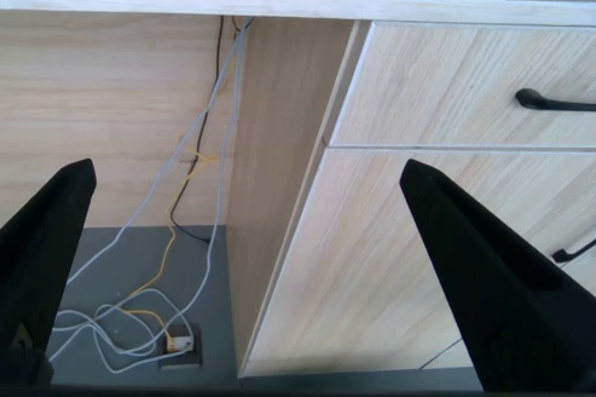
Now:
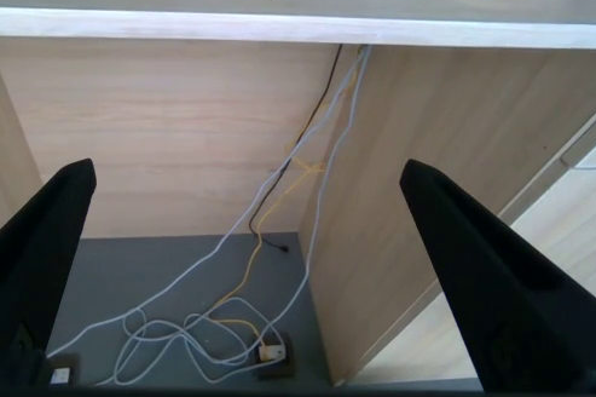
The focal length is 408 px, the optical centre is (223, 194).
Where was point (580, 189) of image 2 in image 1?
[346, 170]
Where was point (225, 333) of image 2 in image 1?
[135, 324]
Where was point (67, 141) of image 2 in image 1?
out of view
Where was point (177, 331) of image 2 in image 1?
[86, 321]
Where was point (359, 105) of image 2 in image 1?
[245, 94]
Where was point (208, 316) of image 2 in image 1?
[120, 307]
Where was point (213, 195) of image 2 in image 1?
[129, 186]
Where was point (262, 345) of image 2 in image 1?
[168, 336]
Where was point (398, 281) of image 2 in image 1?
[261, 270]
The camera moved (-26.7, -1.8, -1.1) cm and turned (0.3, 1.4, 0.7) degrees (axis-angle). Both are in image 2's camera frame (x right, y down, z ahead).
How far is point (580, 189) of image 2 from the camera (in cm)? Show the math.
In image 1: (346, 170)
Lens distortion: small
Without the rotation = (346, 170) rotated by (-0.3, -1.4, -0.7) degrees = (335, 171)
Shift in x = 335 - 580 = -245 px
Pixels from centre = 335 - 223 = 112 px
Depth = (focal length * move right - pixels from centre * move ahead) / shift = (408 * (-26.7) - 112 * (-1.1)) / (-245) = (-10893.6 - (-123.2)) / (-245) = -10770.4 / (-245) = 44.0 cm
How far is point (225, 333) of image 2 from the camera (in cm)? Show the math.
In image 1: (135, 324)
Lens distortion: small
Without the rotation = (135, 324) rotated by (-0.3, -1.4, -0.7) degrees = (126, 328)
Shift in x = 126 - 225 = -99 px
Pixels from centre = 126 - 223 = -97 px
Depth = (focal length * move right - pixels from centre * move ahead) / shift = (408 * (-26.7) - (-97) * (-1.1)) / (-99) = (-10893.6 - 106.7) / (-99) = -11000.3 / (-99) = 111.1 cm
